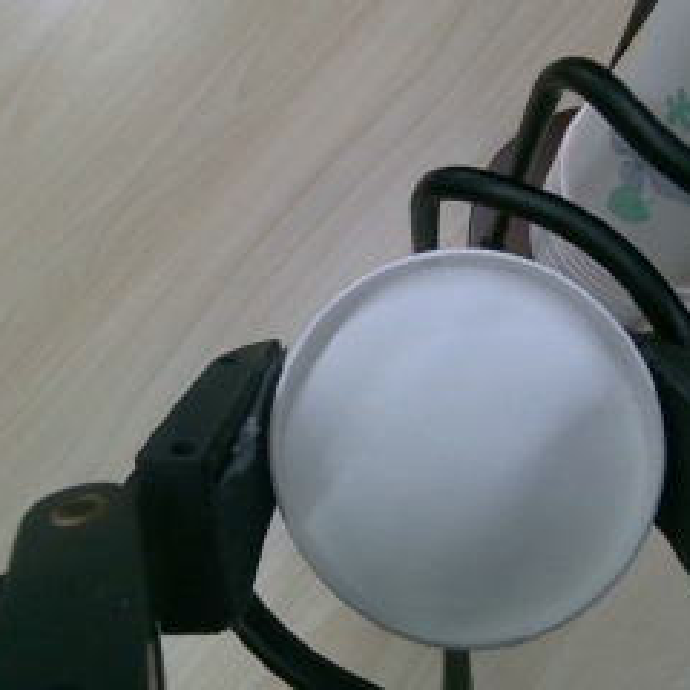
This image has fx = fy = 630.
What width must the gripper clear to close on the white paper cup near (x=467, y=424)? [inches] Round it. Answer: Something like 2 in.
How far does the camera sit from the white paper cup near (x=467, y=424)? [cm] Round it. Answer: Estimated at 8 cm.
